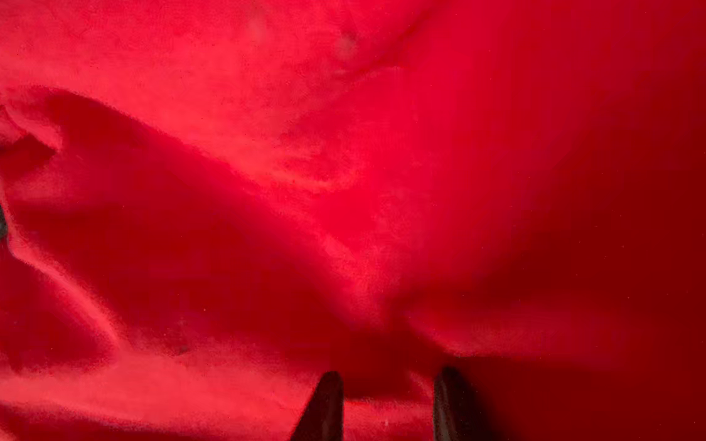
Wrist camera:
Which has the lower depth value, the surface at (412, 47) or the surface at (349, 229)? the surface at (412, 47)
How do the surface at (686, 91) and the surface at (143, 71) compare, which is closer to the camera? the surface at (686, 91)
What's the z-distance of the red shorts at (376, 81) from the camera in inches? Roughly is fine. Don't use digits. three inches
